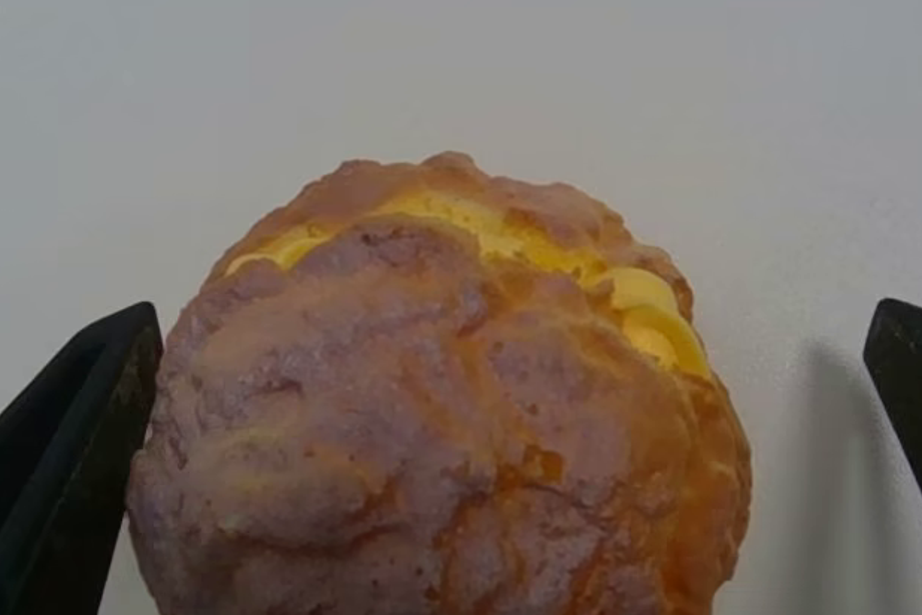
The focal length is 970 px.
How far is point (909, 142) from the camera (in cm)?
14.3
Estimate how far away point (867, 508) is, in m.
0.134
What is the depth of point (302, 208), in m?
0.114
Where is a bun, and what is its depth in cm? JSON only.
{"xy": [440, 472], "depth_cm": 8.4}
